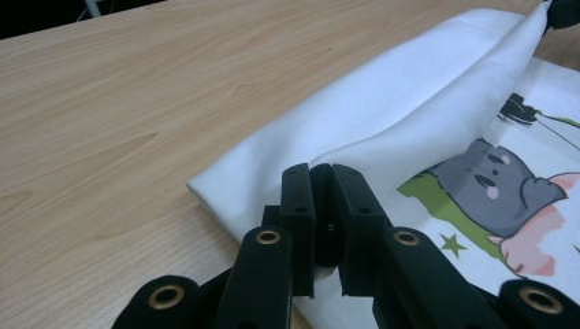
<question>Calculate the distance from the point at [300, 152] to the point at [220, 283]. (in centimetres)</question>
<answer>roughly 9.5 cm</answer>
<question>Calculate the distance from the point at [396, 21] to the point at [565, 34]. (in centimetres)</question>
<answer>roughly 18.5 cm</answer>
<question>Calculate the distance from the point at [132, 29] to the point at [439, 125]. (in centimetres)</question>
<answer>roughly 28.9 cm</answer>
